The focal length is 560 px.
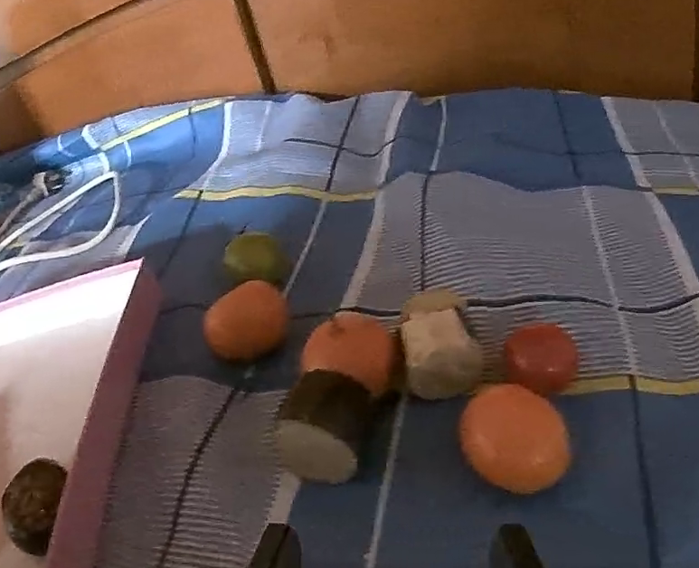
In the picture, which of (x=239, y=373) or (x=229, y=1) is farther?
(x=229, y=1)

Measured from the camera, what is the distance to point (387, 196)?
0.34 meters

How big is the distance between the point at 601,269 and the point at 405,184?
4.96 inches

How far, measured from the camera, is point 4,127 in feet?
1.86

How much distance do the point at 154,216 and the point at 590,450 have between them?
0.32 metres

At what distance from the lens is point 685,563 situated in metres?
0.13

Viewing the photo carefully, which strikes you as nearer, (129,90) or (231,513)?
(231,513)

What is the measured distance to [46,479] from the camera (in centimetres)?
19.4

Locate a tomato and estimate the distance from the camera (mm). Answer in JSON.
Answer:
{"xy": [542, 357], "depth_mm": 199}

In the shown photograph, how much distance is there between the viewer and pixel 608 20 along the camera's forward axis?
0.39m

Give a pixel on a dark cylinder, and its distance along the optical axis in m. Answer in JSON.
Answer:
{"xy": [323, 434], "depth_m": 0.182}

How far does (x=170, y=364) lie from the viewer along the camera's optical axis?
0.880 ft

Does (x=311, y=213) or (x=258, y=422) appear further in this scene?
(x=311, y=213)

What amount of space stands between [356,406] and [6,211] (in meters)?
0.54

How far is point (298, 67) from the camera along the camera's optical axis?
19.13 inches

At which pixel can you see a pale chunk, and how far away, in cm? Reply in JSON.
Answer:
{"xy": [441, 346], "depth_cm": 20.4}

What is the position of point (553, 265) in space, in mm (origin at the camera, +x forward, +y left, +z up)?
(261, -100, 11)

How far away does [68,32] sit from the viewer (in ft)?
1.60

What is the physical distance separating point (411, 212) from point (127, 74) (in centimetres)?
37.7

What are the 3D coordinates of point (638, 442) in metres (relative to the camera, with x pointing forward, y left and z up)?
(0.175, -0.105, -0.054)
